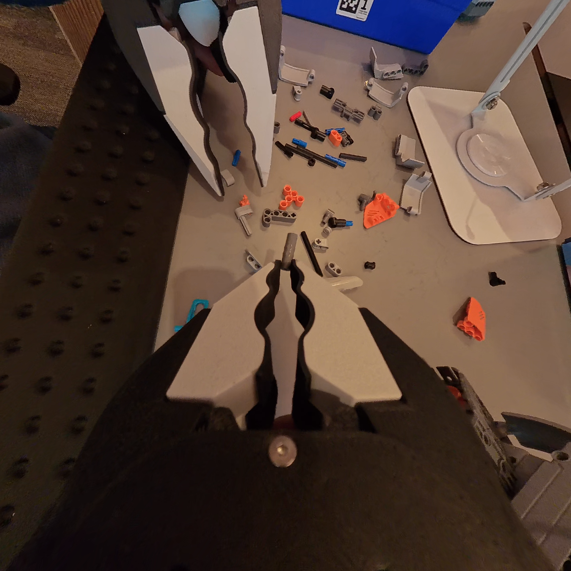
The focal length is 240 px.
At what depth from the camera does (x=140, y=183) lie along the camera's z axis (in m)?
0.190

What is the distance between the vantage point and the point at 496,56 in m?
0.379

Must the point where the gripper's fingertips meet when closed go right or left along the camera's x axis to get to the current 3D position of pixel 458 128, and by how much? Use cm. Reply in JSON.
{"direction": "right", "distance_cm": 22.3}

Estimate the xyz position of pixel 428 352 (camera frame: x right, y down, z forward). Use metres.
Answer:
(0.133, 0.063, 0.223)

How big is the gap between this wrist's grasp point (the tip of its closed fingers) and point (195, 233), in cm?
10.2

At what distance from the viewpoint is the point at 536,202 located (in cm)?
30.2

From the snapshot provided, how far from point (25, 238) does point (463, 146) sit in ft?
1.446

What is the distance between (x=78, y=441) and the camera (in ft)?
0.460

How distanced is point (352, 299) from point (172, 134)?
0.712ft

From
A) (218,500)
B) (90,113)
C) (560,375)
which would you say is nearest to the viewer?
(218,500)

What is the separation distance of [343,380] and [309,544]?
3.5 centimetres

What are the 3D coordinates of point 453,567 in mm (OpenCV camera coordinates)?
(26, 43, 37)

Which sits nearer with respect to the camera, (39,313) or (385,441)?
(385,441)

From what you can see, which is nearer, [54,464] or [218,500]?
[218,500]

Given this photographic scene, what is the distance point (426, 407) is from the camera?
0.201 ft

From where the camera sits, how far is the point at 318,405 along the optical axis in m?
0.074

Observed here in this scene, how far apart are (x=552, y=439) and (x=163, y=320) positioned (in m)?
0.267

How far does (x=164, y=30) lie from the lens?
13.9 centimetres

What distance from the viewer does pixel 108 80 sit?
0.682 feet

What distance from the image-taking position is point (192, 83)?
0.508 ft

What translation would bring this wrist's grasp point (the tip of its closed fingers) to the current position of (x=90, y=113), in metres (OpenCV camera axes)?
(-0.161, -0.126, 0.044)

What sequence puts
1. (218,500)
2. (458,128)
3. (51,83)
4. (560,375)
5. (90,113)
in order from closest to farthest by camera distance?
(218,500) → (90,113) → (560,375) → (458,128) → (51,83)

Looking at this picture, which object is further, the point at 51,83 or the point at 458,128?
the point at 51,83

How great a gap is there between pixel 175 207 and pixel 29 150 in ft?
0.419

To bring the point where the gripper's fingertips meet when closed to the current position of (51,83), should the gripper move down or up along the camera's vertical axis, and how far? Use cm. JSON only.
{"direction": "up", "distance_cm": 87.3}

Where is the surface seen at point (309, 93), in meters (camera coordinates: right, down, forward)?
(0.028, -0.224, 0.279)

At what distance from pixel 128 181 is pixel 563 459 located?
1.066 feet
